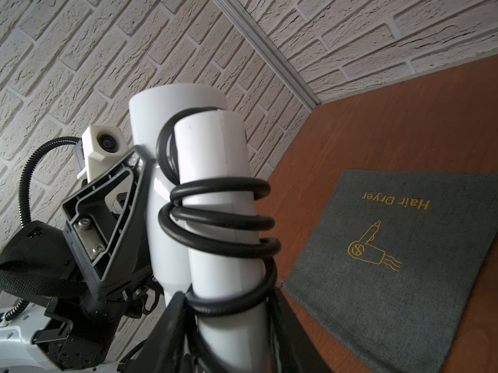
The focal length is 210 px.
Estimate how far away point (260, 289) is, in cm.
7.3
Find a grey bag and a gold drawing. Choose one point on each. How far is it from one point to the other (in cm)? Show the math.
Grey bag: at (382, 277), depth ≈ 26.2 cm
Gold drawing: at (376, 257), depth ≈ 28.1 cm
Gap in the image plane ≈ 1.9 cm
Depth gap = 28.1 − 26.2 = 1.9 cm
Straight-line distance = √(gap in the image plane² + depth gap²) = √(1.9² + 1.9²) = 2.7 cm
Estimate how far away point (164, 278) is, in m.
0.092
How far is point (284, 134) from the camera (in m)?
0.734
